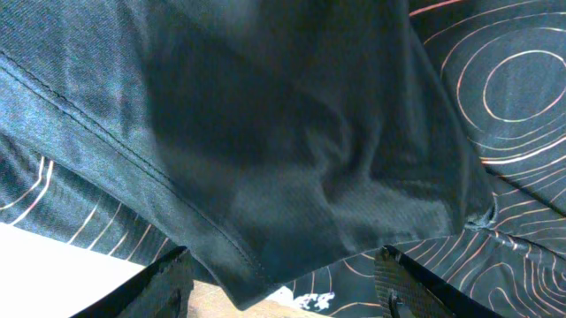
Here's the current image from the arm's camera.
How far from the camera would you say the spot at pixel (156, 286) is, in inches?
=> 2.9
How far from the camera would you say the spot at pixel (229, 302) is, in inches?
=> 6.1
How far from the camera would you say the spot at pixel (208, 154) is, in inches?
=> 4.4
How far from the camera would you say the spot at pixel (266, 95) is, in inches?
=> 4.4
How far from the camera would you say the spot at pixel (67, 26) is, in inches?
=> 3.6
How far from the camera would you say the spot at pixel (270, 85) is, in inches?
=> 4.3
